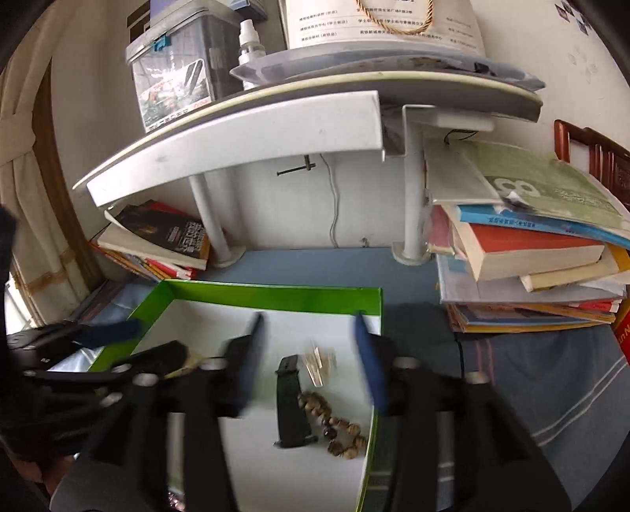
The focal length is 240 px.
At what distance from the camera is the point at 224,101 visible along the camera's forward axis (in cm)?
10.6

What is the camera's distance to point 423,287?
30.0 cm

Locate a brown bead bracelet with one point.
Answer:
(338, 427)

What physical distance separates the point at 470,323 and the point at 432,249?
86mm

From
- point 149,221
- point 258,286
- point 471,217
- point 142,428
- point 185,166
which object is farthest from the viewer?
point 149,221

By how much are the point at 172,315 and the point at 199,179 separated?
0.226 m

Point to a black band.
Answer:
(291, 402)

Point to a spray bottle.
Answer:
(249, 43)

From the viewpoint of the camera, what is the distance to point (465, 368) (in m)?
0.182

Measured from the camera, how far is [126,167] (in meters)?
0.127

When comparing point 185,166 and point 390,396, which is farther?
point 185,166

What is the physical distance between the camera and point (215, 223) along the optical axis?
415 mm

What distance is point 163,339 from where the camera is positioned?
253 mm

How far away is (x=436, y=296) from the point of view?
0.899 ft

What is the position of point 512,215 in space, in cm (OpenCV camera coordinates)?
(14.7, -3.0, 12.9)

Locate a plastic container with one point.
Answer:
[173, 67]

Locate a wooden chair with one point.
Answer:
(595, 157)

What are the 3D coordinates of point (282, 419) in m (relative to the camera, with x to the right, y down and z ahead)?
(-0.022, 0.123, 0.153)

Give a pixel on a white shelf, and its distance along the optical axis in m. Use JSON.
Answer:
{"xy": [243, 138], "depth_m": 0.104}

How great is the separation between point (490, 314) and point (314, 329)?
0.193 meters

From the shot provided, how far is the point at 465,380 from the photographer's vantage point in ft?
0.222

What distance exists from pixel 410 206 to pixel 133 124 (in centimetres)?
60.3

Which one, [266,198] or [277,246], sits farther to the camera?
[277,246]
